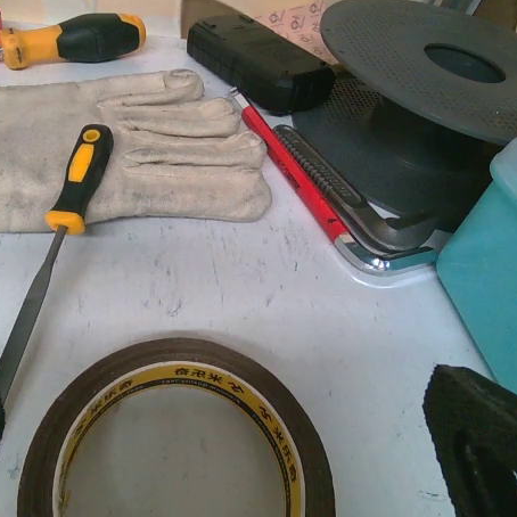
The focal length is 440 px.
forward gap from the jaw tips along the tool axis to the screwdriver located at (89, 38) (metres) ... 0.277
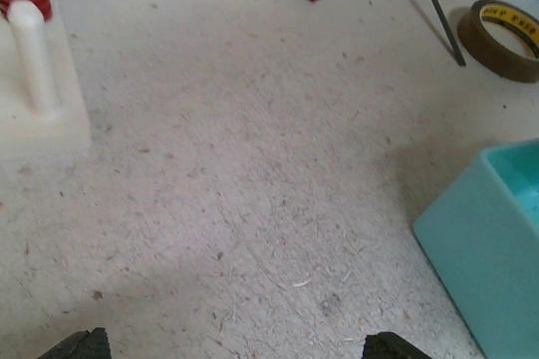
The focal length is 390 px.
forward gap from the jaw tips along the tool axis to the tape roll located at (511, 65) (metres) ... 0.308
